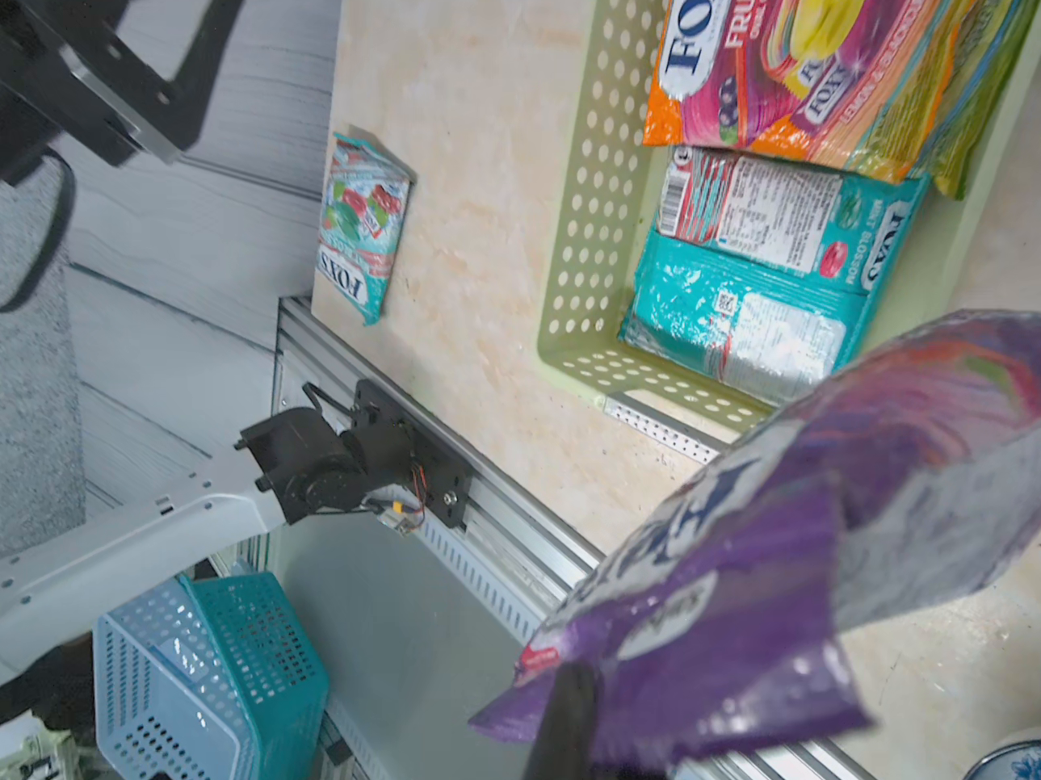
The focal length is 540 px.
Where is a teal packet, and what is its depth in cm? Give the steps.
Pixel: (366, 178)
Opposite edges: (341, 292), (377, 147)
Size in pixels = √((377 − 341)² + (292 − 147)²) = 149 px
True size ≈ 15.5 cm
Depth = focal length × true size / size in pixels = 540 × 15.5 / 149 = 56.2 cm
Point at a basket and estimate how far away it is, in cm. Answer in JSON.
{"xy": [220, 719], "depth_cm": 63.9}
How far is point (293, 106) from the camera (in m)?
0.66
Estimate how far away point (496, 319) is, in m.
0.50
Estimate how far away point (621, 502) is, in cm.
43.1
